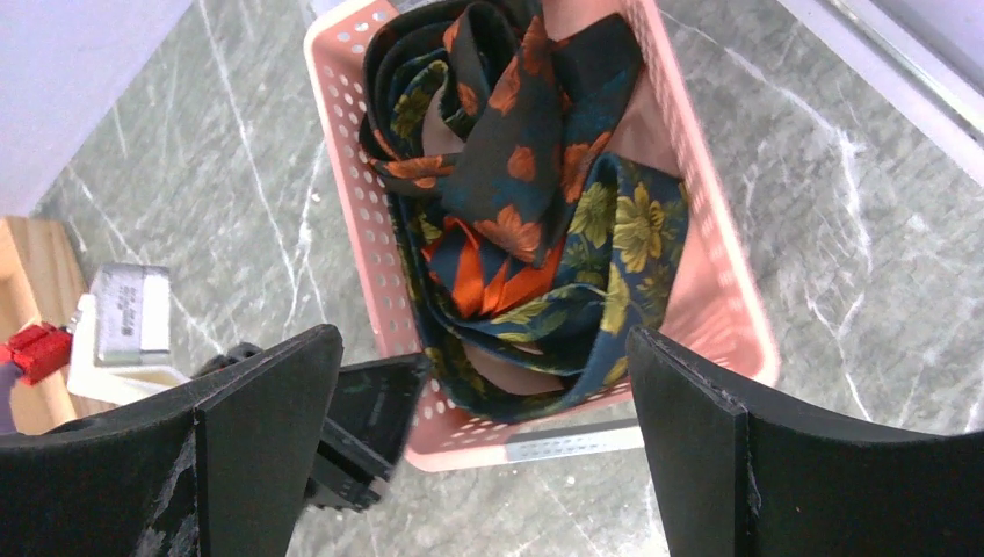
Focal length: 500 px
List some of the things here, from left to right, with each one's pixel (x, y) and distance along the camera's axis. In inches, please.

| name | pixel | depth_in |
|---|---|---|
| wooden box | [41, 277] | 19.4 |
| orange fabric | [472, 298] | 13.5 |
| dark floral necktie | [530, 245] | 12.6 |
| pink plastic basket | [715, 310] | 11.5 |

